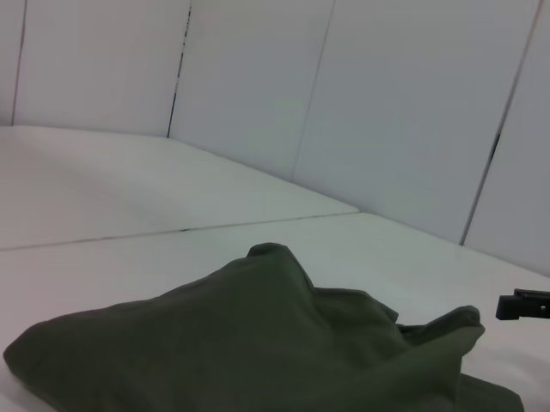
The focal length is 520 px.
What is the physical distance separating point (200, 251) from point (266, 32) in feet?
2.242

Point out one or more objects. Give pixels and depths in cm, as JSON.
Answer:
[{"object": "shirt", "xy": [259, 344], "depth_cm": 39.0}]

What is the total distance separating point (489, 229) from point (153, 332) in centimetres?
68.0

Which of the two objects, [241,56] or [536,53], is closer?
[536,53]

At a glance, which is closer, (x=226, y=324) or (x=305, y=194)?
(x=226, y=324)

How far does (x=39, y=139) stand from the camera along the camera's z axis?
3.068ft

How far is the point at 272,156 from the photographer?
44.41 inches

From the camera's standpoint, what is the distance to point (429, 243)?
86.9 centimetres

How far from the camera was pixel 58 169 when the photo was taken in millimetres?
772

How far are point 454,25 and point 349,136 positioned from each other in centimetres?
26.4

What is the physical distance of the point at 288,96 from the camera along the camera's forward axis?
1094 millimetres

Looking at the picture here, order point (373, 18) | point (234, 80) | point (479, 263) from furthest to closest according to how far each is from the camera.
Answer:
point (234, 80) → point (373, 18) → point (479, 263)

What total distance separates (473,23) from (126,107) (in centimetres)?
72.7

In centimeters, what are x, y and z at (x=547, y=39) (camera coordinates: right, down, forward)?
(42.4, -26.0, 80.4)

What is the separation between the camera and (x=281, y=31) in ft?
3.582

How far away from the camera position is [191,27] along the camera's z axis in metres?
1.223

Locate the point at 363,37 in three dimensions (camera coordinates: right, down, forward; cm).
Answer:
(17.8, -32.3, 98.8)

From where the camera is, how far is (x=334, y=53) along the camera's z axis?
1.026m
